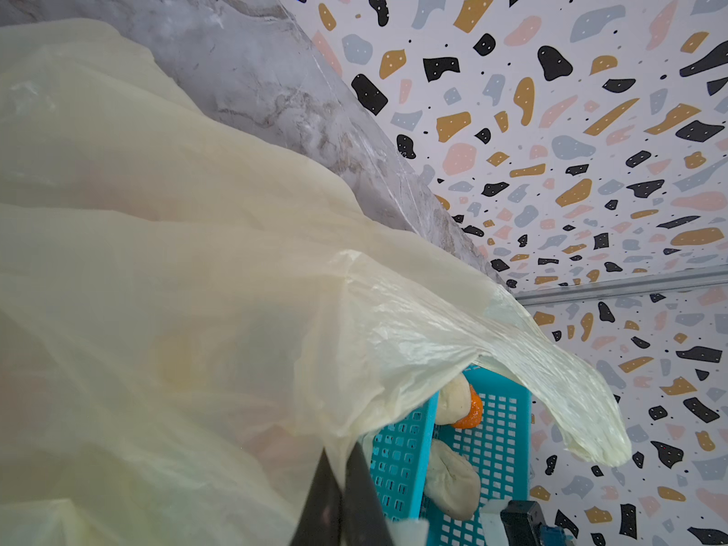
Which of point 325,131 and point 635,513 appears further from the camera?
point 635,513

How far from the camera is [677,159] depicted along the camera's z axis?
461 millimetres

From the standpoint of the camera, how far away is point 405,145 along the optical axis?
0.505m

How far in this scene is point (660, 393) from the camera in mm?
639

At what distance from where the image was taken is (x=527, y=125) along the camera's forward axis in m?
0.452

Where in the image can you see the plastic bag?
(128,283)

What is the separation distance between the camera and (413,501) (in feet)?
0.700

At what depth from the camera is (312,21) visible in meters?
0.371

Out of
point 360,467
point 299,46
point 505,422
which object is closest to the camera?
point 360,467

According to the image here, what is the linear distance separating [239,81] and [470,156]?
36.4 centimetres

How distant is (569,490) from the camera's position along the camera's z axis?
0.656m

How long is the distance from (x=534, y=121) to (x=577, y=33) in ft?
0.333

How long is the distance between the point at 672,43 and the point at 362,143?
33.9 cm

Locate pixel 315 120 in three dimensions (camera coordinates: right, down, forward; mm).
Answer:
(-56, -161, 352)

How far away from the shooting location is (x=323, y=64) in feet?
1.244

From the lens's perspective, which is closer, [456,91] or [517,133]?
[456,91]

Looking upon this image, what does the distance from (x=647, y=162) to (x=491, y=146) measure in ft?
0.713

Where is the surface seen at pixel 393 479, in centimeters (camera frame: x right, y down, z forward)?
(2.3, 15.2, 23.6)
